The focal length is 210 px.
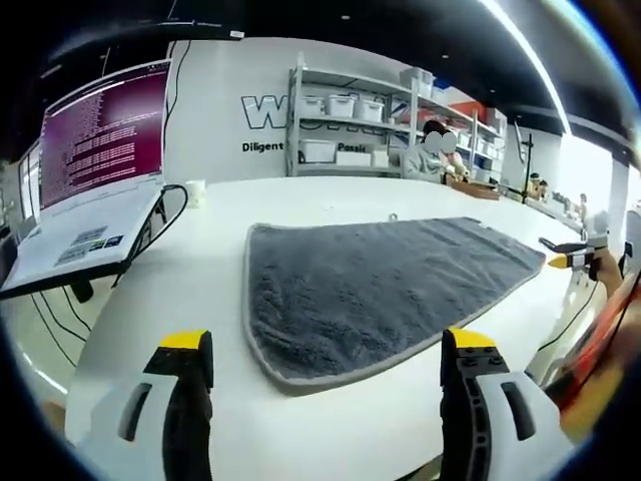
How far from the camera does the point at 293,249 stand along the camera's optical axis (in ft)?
1.21

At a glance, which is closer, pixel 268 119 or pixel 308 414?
pixel 308 414

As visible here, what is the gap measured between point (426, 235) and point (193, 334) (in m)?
0.47

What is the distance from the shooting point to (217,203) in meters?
0.64

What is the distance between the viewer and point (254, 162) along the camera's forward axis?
2.49 meters

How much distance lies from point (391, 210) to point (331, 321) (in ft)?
1.59

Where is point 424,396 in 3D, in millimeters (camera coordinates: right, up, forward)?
(90, -141, 137)

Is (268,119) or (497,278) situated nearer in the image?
(497,278)

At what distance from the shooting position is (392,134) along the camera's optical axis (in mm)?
2844

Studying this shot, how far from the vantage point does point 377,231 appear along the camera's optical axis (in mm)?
453

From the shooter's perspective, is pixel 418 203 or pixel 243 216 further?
pixel 418 203

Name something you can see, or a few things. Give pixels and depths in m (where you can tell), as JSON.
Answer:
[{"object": "laptop", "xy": [90, 190]}, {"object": "grey towel", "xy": [381, 286], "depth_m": 0.290}, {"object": "white table", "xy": [200, 302], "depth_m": 0.237}, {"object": "white cup", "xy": [195, 190], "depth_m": 0.568}]

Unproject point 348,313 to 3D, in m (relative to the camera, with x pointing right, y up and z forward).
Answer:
(0.028, -0.087, 0.242)

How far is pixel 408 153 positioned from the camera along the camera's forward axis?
5.268 feet

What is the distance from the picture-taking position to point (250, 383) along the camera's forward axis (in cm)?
14.9

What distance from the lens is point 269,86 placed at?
2122 mm

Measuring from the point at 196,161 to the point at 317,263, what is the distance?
2.59m

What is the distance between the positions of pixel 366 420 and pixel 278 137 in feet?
9.27
